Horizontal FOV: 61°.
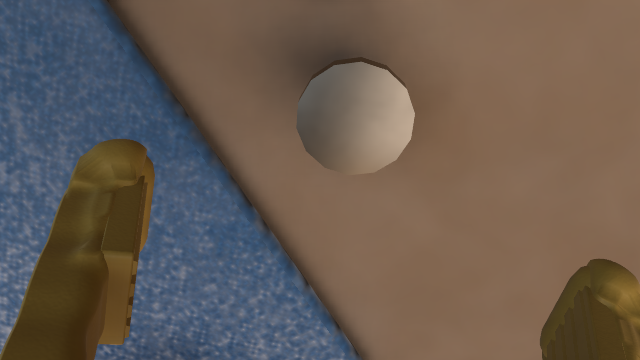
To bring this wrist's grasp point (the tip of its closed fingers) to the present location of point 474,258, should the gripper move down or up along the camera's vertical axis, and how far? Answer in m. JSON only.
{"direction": "down", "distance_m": 0.023}

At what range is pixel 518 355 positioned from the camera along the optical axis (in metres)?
0.300

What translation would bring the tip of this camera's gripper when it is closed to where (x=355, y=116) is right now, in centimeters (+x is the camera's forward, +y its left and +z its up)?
(6.1, -0.4, 4.0)

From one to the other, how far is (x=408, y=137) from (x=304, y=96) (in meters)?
0.041

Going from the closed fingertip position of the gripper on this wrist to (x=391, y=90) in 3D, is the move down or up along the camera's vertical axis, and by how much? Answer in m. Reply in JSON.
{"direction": "up", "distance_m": 0.049}

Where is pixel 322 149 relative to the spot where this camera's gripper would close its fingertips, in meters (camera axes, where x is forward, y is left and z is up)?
(0.070, 0.008, 0.028)

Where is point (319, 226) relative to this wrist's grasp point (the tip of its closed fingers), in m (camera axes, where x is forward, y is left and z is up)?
(0.140, 0.009, -0.007)

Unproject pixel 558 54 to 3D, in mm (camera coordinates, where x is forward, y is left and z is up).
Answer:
(232, -102, 54)

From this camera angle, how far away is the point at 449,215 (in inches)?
10.51

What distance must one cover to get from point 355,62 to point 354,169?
4.1 centimetres

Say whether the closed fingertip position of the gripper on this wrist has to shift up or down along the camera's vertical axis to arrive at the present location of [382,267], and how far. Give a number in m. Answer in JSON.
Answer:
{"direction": "down", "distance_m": 0.029}

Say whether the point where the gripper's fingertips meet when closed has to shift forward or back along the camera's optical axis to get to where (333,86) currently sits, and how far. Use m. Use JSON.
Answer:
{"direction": "forward", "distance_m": 0.059}

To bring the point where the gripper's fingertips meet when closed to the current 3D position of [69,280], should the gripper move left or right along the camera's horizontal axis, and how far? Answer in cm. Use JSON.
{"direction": "left", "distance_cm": 4.9}

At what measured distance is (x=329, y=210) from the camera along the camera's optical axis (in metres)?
0.270

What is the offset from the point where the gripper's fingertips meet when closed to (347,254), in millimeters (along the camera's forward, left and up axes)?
(146, -5, -22)

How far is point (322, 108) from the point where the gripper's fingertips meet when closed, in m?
0.076

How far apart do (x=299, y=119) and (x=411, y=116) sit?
41mm

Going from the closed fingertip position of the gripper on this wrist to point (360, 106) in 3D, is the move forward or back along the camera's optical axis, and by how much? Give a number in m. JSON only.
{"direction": "forward", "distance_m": 0.060}

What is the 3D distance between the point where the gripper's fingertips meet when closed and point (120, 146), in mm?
60

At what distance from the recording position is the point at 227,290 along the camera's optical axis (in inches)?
10.91
